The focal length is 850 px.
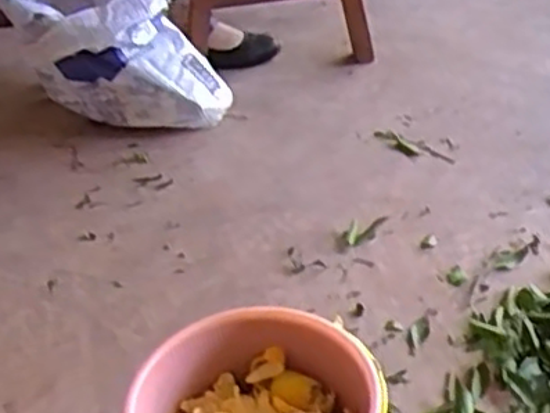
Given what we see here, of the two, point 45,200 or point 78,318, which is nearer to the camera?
point 78,318

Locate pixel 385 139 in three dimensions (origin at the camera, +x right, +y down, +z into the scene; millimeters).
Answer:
(191, -115, 1455)

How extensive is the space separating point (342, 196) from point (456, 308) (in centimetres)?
29.1

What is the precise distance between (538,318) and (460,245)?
0.171m

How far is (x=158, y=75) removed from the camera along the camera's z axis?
4.610ft

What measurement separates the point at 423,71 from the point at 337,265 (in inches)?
23.02

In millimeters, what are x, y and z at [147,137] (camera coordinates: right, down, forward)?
(-219, -117, 1472)

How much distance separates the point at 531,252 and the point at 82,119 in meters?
0.787

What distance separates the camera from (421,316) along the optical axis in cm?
110.9

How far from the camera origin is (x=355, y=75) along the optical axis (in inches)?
64.04

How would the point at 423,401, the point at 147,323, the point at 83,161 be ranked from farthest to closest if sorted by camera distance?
the point at 83,161 → the point at 147,323 → the point at 423,401

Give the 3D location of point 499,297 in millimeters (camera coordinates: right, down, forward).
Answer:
(302, 122, 1125)

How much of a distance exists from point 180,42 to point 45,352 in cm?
56.2

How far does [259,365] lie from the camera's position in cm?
82.2

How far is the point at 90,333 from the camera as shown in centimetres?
113.5

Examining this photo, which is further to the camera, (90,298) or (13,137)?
(13,137)

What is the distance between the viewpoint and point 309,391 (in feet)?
2.681

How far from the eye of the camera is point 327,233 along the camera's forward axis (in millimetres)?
1256

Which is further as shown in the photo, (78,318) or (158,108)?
(158,108)

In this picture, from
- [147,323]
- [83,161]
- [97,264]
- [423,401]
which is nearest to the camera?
[423,401]

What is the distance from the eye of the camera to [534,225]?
123.6 cm

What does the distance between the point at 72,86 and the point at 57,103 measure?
87 millimetres

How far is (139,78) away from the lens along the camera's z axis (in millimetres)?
1407
